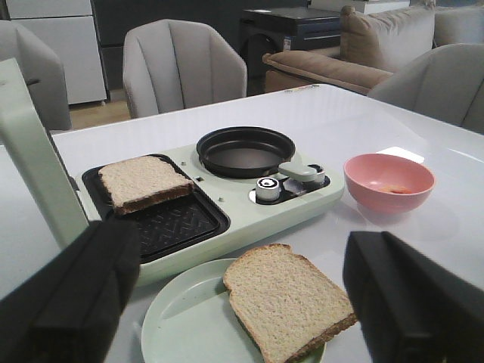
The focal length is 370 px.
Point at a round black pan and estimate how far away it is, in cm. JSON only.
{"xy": [240, 151], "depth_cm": 65.1}
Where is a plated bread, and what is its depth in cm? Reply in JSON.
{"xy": [291, 309], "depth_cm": 39.1}
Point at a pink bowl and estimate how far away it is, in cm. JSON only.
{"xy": [387, 183], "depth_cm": 62.8}
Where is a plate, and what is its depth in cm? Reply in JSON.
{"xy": [190, 324], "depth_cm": 39.7}
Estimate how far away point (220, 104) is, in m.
1.04
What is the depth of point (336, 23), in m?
2.17
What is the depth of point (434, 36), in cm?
227.7
